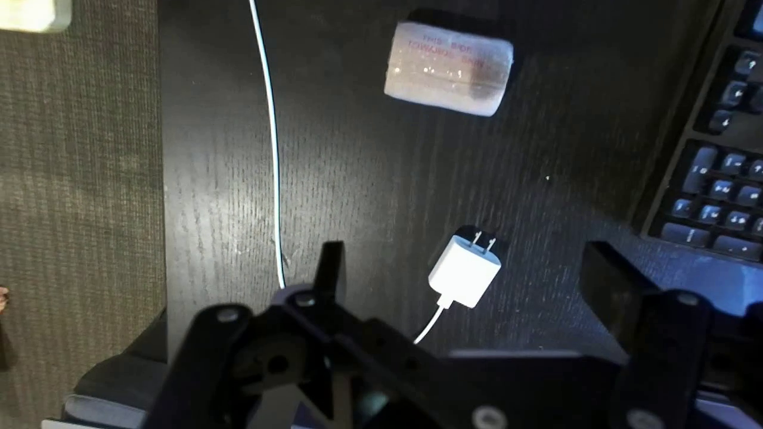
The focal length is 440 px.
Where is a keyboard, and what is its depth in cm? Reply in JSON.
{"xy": [700, 207], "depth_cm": 31.1}
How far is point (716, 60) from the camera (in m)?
0.28
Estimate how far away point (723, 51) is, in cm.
28.1
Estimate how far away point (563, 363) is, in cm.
9.6
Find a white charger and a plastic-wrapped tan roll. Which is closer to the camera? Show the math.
White charger: pixel (467, 266), depth ≈ 34.6 cm
Plastic-wrapped tan roll: pixel (449, 69), depth ≈ 28.0 cm
Compare the depths: 28.0 < 34.6
Closer to the camera: plastic-wrapped tan roll
